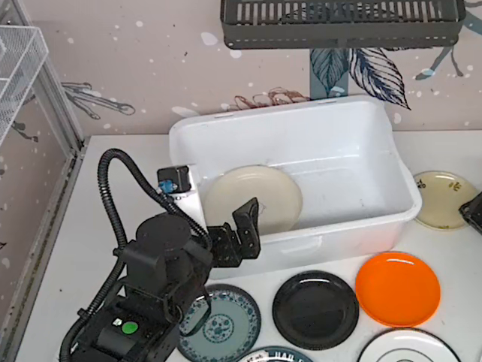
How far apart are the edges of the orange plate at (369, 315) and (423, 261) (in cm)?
15.0
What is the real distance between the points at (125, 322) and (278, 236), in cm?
36.4
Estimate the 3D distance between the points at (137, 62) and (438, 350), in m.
0.816
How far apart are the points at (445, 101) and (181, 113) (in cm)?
60.3
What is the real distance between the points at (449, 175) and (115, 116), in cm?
75.8
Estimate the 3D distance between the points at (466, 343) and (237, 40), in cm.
64.6
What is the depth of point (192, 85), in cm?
120.6
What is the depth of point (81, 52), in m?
1.117
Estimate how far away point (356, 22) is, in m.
1.090
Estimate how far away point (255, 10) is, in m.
0.968
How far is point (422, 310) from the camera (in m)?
0.953
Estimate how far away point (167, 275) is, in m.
0.576
